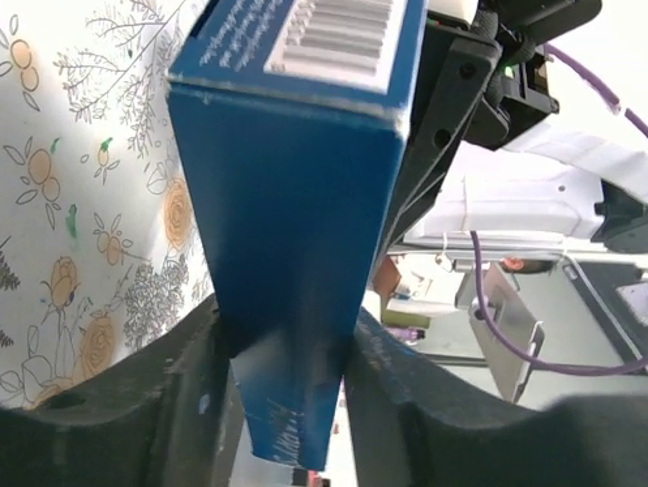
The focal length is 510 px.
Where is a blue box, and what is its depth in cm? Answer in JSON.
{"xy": [294, 72], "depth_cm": 7.0}
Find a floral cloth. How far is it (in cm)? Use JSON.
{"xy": [42, 255], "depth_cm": 17.9}
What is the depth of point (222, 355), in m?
0.118
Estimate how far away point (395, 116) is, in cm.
6.7
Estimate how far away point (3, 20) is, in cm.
15.7
